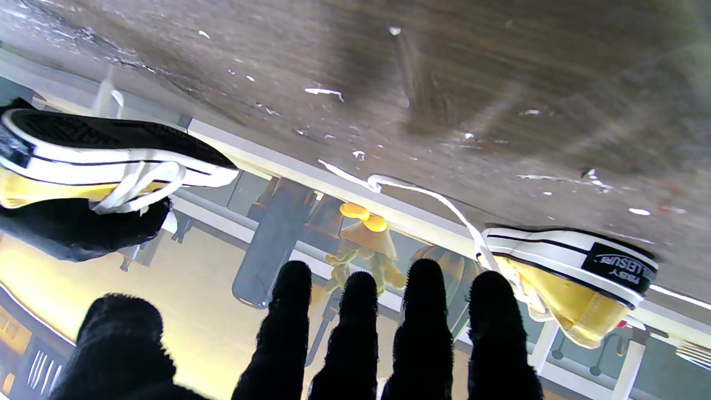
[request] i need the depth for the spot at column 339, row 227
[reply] 51.0 centimeters
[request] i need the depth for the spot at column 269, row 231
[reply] 54.0 centimeters
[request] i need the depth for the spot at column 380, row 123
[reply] 16.2 centimeters
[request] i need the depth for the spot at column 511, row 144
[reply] 12.0 centimeters
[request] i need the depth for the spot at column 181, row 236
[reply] 56.5 centimeters
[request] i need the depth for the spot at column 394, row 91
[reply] 11.7 centimeters
